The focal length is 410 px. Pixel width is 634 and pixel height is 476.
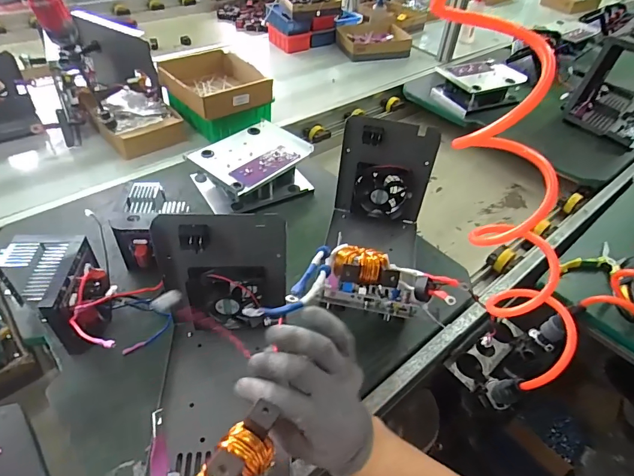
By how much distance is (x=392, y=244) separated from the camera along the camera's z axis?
69.9 cm

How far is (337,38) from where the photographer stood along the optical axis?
1326 mm

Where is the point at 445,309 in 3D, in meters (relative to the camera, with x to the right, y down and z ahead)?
(0.194, 0.107, 0.620)

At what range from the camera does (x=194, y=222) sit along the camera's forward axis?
461 millimetres

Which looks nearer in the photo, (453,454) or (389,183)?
(389,183)

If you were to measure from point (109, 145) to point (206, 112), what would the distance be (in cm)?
24.2

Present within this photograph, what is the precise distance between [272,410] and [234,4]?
1877mm

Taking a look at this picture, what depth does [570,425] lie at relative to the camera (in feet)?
3.221

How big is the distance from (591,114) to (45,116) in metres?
1.310

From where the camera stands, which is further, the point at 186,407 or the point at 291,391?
the point at 186,407

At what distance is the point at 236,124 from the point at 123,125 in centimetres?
23.5

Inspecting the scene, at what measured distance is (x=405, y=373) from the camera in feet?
1.823

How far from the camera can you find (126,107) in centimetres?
87.1

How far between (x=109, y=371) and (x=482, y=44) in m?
1.467

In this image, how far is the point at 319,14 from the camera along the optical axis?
121.8 centimetres

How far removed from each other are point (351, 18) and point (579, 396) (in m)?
1.308

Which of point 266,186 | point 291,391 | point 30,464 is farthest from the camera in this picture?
point 266,186

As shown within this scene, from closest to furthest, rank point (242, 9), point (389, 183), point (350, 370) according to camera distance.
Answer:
point (350, 370) → point (389, 183) → point (242, 9)

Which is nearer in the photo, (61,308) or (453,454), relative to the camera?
(61,308)

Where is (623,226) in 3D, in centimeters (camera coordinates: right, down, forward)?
(69.6, -2.7, 93.4)

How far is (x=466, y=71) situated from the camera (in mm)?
1076

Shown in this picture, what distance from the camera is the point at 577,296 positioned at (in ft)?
2.236

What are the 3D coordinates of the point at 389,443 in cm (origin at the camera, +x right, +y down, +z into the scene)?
(6.4, 18.3, 36.7)
